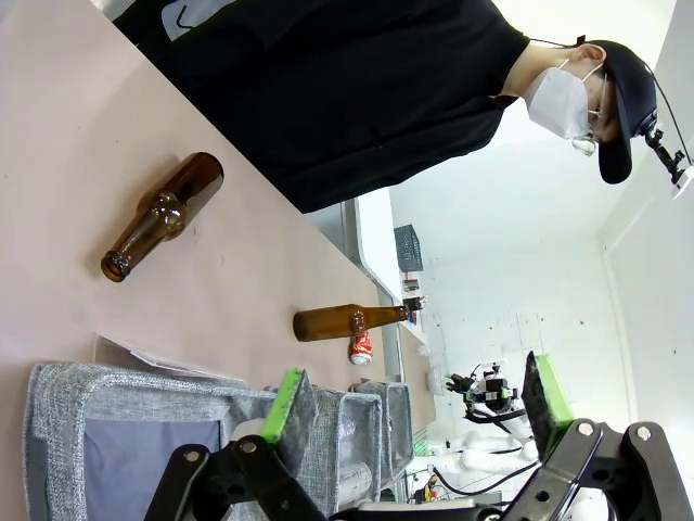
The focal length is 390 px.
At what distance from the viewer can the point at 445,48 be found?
0.522 m

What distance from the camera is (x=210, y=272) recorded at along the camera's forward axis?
1.527 feet

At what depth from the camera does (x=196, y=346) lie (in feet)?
1.358

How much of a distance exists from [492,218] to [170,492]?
3485 mm

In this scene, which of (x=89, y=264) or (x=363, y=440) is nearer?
(x=89, y=264)

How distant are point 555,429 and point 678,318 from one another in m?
3.183

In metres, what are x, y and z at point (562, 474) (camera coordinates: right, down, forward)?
(0.048, 0.046, 0.069)

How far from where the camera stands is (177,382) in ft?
0.852

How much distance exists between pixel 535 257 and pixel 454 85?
341.2 cm

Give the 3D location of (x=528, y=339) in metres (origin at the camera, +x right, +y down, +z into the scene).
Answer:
(1.684, 0.675, 3.342)

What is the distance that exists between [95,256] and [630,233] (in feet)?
11.882

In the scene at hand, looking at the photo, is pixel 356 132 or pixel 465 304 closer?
pixel 356 132

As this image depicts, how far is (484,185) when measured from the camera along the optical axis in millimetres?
2868

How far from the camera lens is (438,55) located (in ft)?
1.733

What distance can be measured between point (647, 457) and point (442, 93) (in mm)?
614

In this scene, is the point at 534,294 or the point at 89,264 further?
the point at 534,294

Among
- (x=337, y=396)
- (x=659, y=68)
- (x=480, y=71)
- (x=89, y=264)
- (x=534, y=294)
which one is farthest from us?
(x=534, y=294)

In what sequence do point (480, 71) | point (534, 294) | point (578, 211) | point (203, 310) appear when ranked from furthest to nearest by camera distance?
point (534, 294) → point (578, 211) → point (480, 71) → point (203, 310)

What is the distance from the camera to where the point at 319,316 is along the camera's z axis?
2.147ft

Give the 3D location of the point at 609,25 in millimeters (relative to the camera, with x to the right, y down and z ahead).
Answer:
(1454, -1331, 1519)

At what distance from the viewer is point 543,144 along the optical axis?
2408mm

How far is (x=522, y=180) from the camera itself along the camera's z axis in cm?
278.2

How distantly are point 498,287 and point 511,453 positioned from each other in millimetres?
1892
